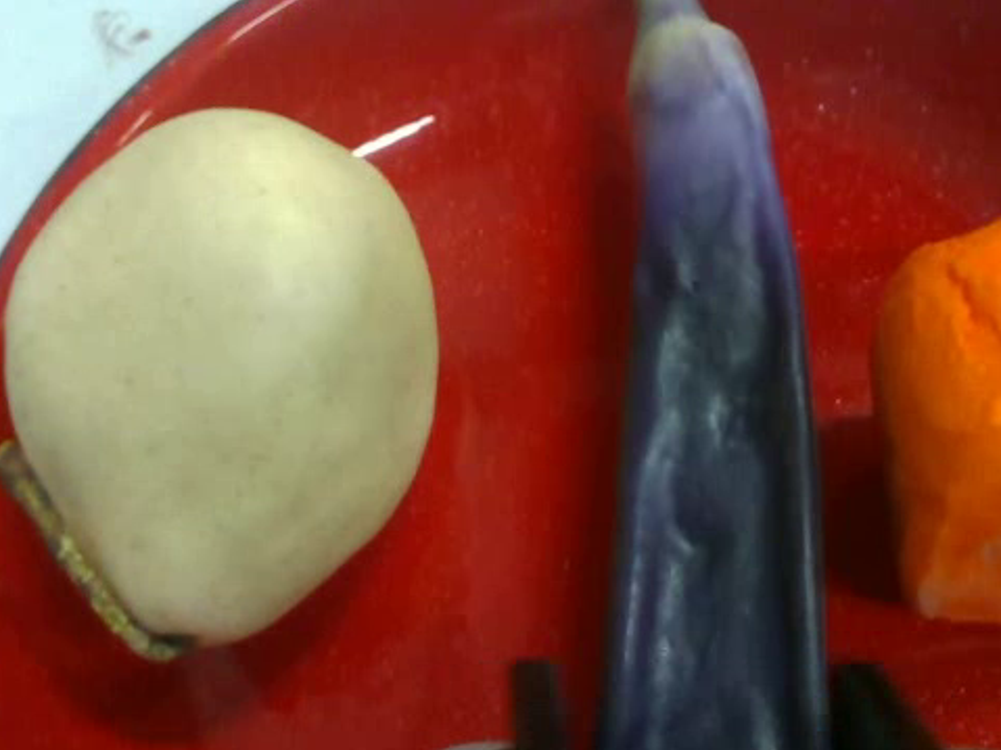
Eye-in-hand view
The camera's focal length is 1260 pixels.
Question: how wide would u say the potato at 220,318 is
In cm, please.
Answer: 7.7cm

